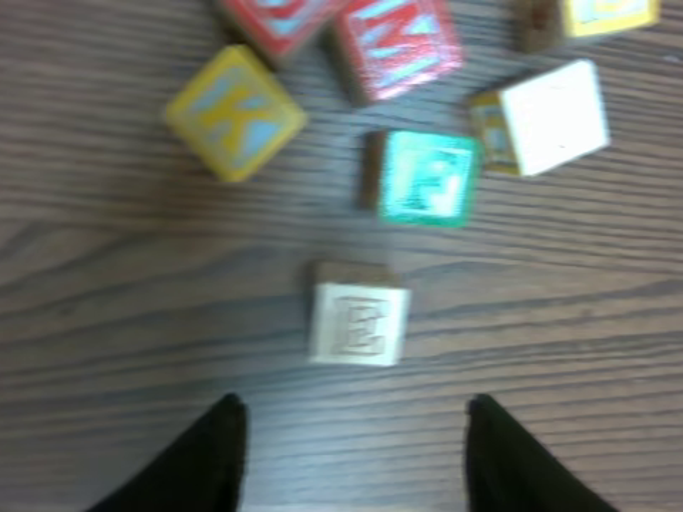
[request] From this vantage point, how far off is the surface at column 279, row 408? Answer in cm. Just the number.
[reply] 19.6
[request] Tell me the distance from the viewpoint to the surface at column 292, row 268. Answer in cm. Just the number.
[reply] 18.2
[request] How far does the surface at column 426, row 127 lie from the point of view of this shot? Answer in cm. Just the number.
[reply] 17.5
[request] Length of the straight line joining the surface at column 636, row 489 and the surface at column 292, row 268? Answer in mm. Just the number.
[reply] 209
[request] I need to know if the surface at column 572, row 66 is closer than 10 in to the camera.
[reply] Yes
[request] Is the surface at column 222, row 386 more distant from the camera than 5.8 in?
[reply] Yes
